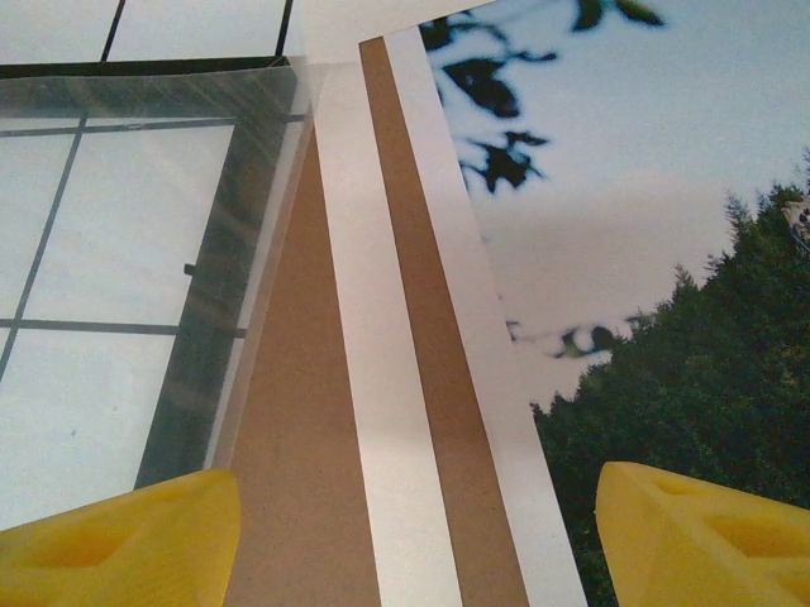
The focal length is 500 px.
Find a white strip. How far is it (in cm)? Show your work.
Position in the image: (529, 500)
Edge pixels: (460, 327), (503, 315)
Span in pixels = √((503 − 460)² + (327 − 315)²) = 45 px
True span ≈ 1.5 cm
Distance = focal length × true span ÷ span in pixels = 500 × 1.5 ÷ 45 = 16.7 cm
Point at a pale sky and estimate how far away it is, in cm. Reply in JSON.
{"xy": [673, 116], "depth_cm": 18.7}
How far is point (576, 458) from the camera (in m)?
0.157
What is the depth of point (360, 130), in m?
0.212
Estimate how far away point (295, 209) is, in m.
0.206
